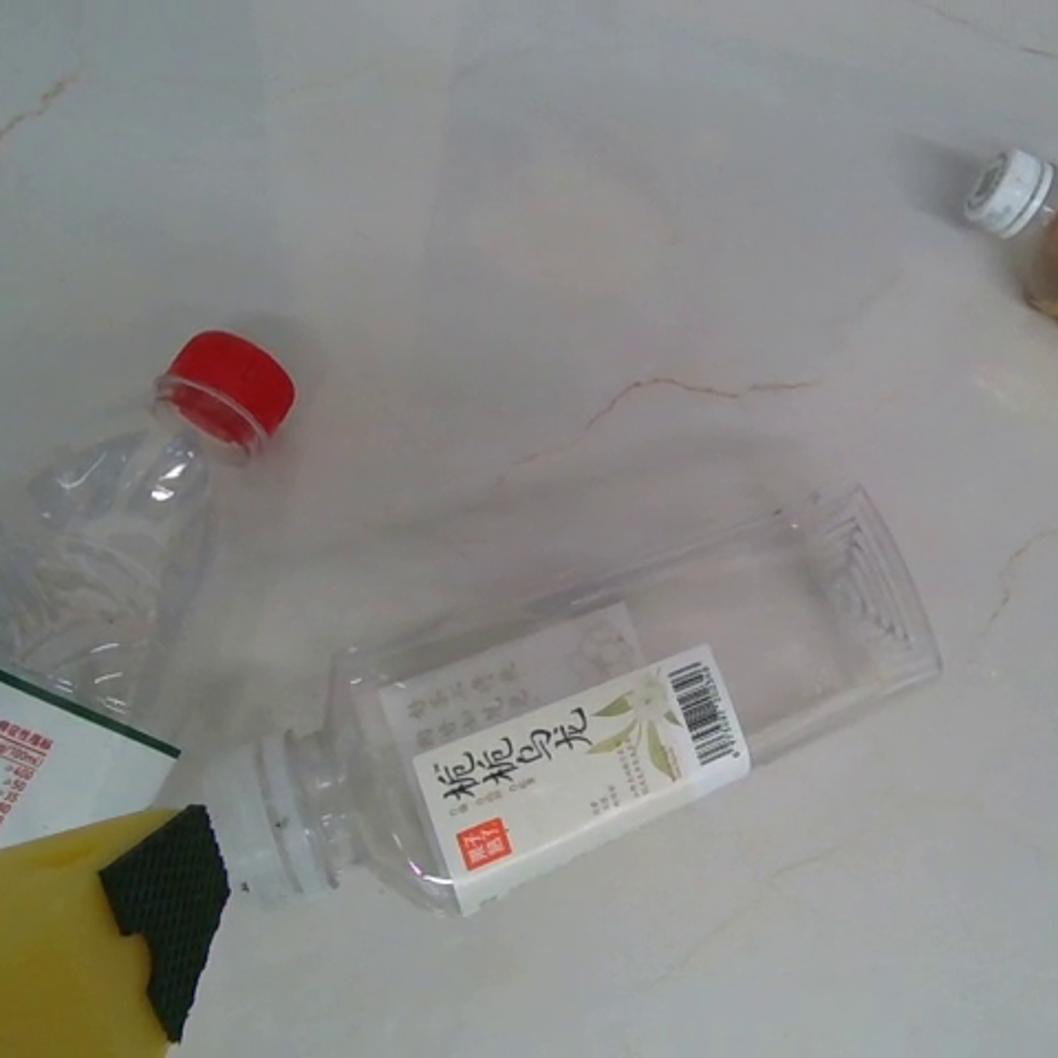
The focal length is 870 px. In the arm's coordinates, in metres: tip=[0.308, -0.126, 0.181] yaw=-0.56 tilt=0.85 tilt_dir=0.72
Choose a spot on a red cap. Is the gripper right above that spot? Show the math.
Red cap: at (230, 369)
Spot straight below the gripper: (481, 849)
Error right in the image ≈ -0.071 m
Error up in the image ≈ 0.119 m
Image right, in the arm's axes = (cos(yaw), sin(yaw)) = (cos(-0.56), sin(-0.56)) = (0.847, -0.531)
Image up, in the arm's axes = (-sin(yaw), cos(yaw)) = (0.531, 0.847)
Move = error right × image right + error up × image up = -0.071 × (0.847, -0.531) + 0.119 × (0.531, 0.847) = (0.003, 0.138) m
Goal = tip + move = (0.308, -0.126) + (0.003, 0.138) = (0.311, 0.012) m
Distance to move = √(0.003² + 0.138²) = 0.138 m
Lined up (within 0.02 m)? 0.138 ≥ 0.02, so no
